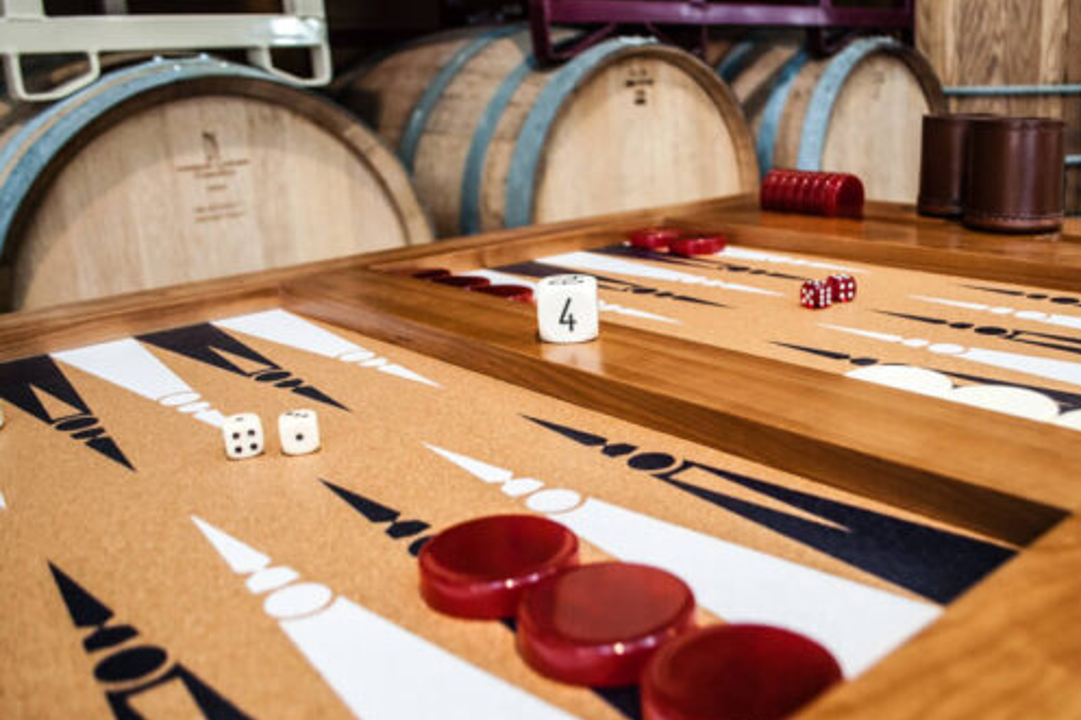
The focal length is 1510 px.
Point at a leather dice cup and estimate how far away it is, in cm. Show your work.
Position in the image: (1016, 175)
Opposite edges: (1008, 231), (1023, 118)
Size in pixels = sqrt((1023 - 1008)^2 + (231 - 118)^2) = 114 px
Physical size: about 7.5 cm
Depth = focal length * physical size / size in pixels = 1510 * 7.5 / 114 = 99.3 cm
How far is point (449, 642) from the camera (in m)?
0.496
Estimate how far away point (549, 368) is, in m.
0.693
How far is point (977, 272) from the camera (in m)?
0.927
